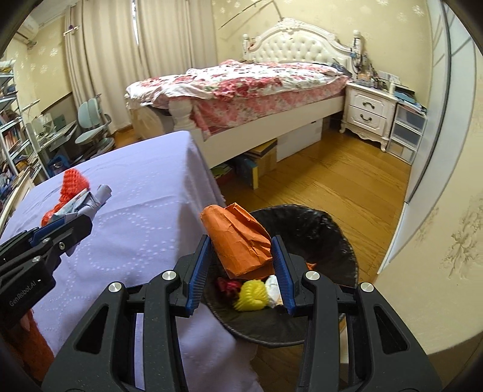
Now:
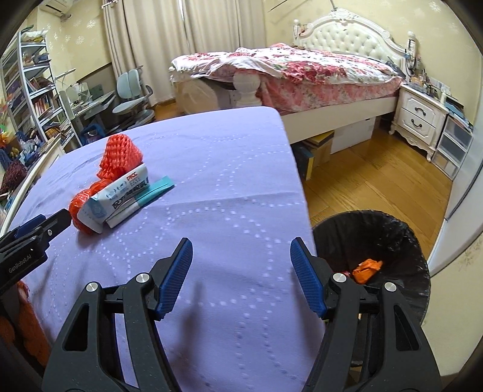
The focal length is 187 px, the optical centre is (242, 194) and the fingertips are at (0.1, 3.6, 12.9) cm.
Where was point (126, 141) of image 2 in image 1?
[75, 174]
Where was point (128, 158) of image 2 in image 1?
[77, 185]
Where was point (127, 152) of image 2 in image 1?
[76, 181]
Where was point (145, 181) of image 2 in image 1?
[87, 200]
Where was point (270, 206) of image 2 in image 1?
[155, 207]
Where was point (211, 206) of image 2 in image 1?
[122, 212]
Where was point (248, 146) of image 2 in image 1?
[156, 167]
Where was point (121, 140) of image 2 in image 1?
[72, 173]
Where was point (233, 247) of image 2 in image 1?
[128, 235]
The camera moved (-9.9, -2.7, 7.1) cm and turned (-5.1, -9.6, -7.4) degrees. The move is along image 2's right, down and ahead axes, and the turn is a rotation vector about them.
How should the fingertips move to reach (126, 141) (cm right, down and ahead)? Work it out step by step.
Match in image 1: (75, 174)
Lens distortion: too large to triangulate
Estimated depth: about 21.0 cm
Right of the camera: about -15.7 cm
Down from the camera: about -7.2 cm
Offset = (right, down, depth) - fingertips = (-15.7, -7.2, 21.0) - (0.1, 3.6, 12.9) = (-15.8, -10.8, 8.1) cm
Would closing now pinch that exact spot? no
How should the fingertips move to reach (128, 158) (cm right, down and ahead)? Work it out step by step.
Match in image 1: (77, 185)
Lens distortion: too large to triangulate
Estimated depth: about 21.0 cm
Right of the camera: about -15.1 cm
Down from the camera: about -4.9 cm
Offset = (right, down, depth) - fingertips = (-15.1, -4.9, 21.0) - (0.1, 3.6, 12.9) = (-15.2, -8.5, 8.1) cm
Would closing now pinch that exact spot? no
